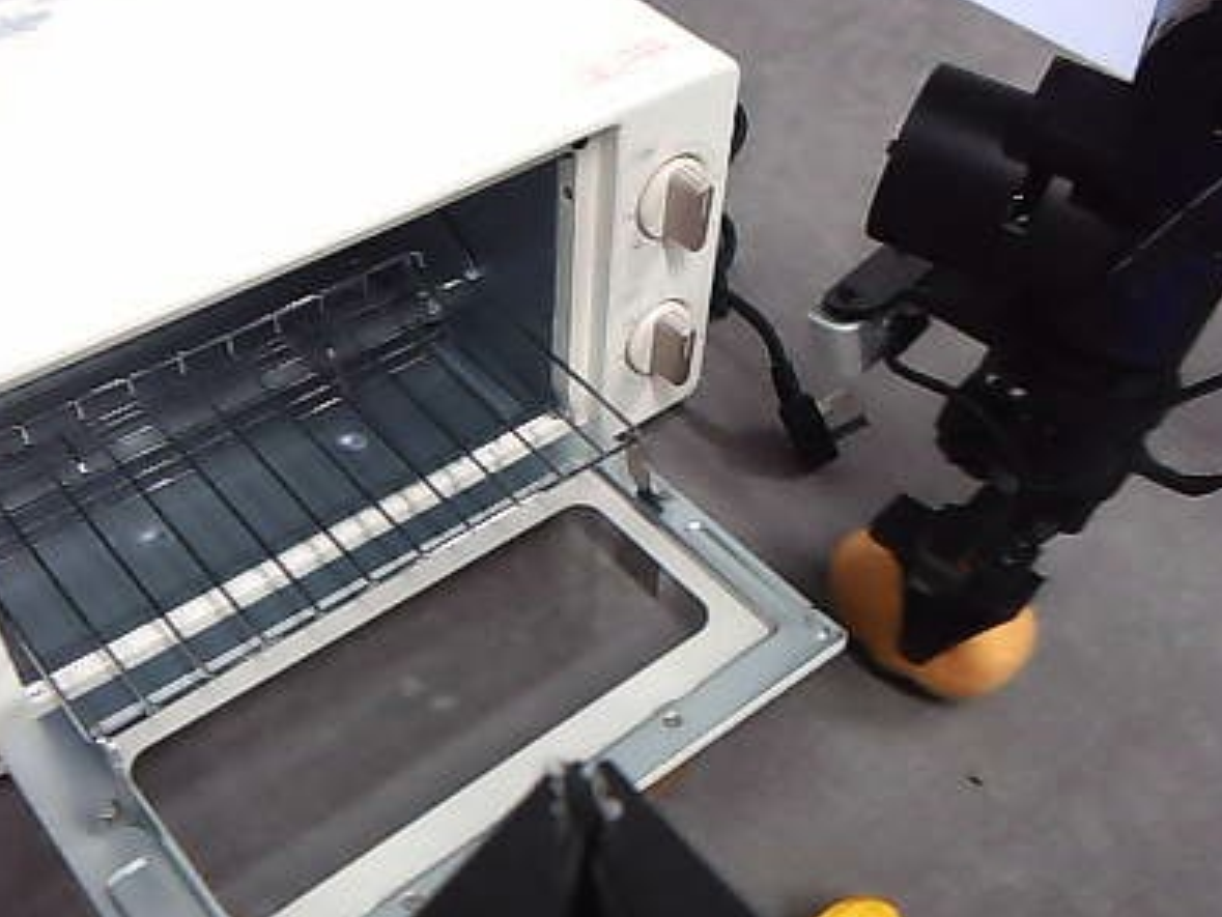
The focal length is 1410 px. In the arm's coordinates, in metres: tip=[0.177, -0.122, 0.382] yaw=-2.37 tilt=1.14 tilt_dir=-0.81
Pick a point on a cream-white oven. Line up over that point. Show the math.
Cream-white oven: pixel (191, 116)
Going straight down, the gripper lands: below the image
Offset right in the image ≈ -0.138 m
Offset up in the image ≈ 0.399 m
Image right, in the arm's axes = (cos(yaw), sin(yaw)) = (cos(-2.37), sin(-2.37)) = (-0.717, -0.697)
Image up, in the arm's axes = (-sin(yaw), cos(yaw)) = (0.697, -0.717)
Move = offset right × image right + offset up × image up = -0.138 × (-0.717, -0.697) + 0.399 × (0.697, -0.717) = (0.377, -0.190) m
Target = tip + move = (0.177, -0.122) + (0.377, -0.190) = (0.554, -0.312) m
Distance to move = √(0.377² + (-0.190)²) = 0.422 m
Lined up already (within 0.02 m)? 0.422 ≥ 0.02, so no
